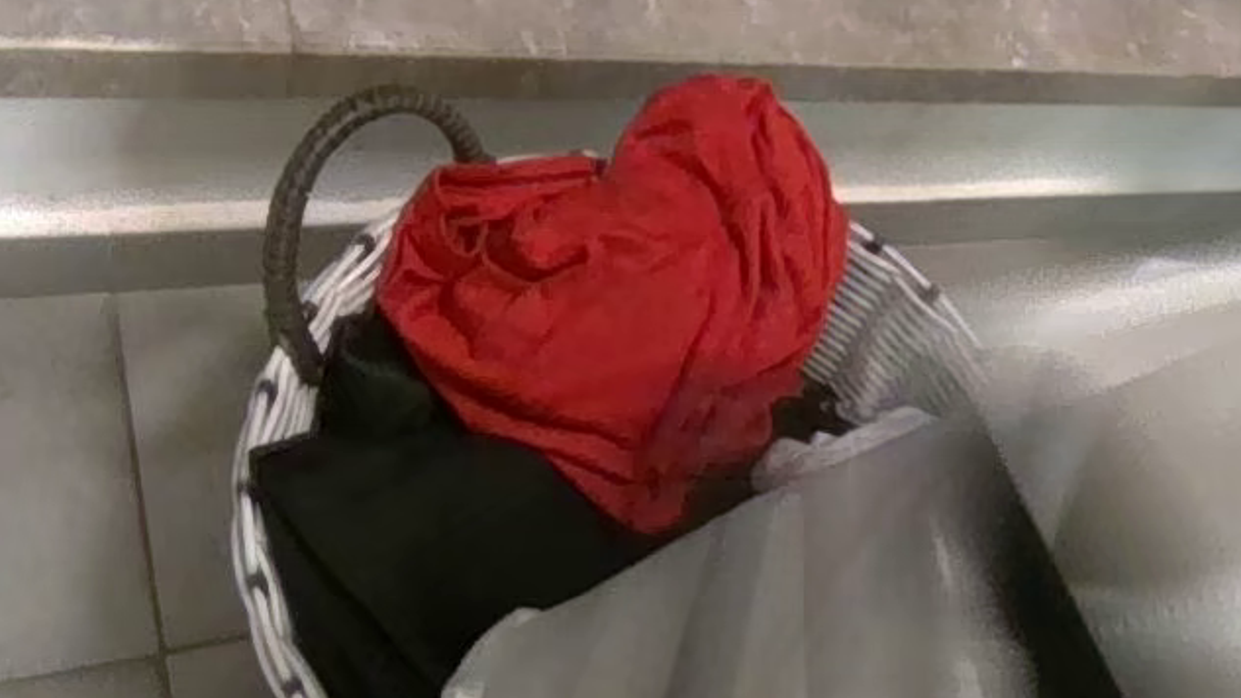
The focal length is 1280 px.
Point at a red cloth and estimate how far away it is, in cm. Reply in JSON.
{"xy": [606, 293], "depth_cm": 52.0}
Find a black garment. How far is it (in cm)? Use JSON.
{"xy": [432, 528], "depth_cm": 49.6}
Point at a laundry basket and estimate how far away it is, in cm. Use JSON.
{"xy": [893, 357], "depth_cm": 65.1}
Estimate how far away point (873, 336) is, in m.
0.649
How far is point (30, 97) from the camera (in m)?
0.581
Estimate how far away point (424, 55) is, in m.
0.637
